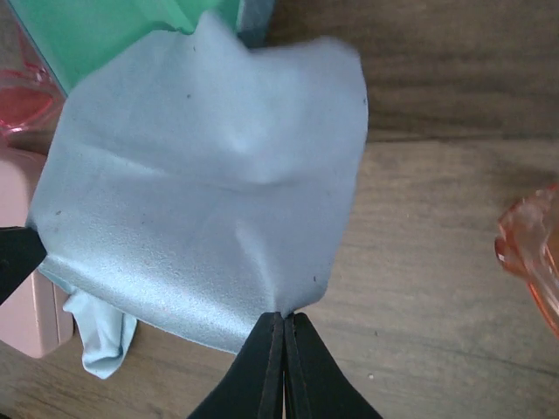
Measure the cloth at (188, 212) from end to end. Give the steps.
True size ≈ 10.4 cm
Opposite edges: (154, 324), (241, 43)
Apparent size = √((241 - 154)² + (324 - 43)²) = 294 px
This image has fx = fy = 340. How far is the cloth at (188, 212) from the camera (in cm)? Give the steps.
Depth = focal length · true size / apparent size = 340 · 10.4 / 294 = 12.0 cm
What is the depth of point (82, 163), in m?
0.133
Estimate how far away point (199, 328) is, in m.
0.099
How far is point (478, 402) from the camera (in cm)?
16.8
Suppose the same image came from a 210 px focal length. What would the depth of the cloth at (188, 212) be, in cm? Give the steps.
Depth = focal length · true size / apparent size = 210 · 10.4 / 294 = 7.4 cm
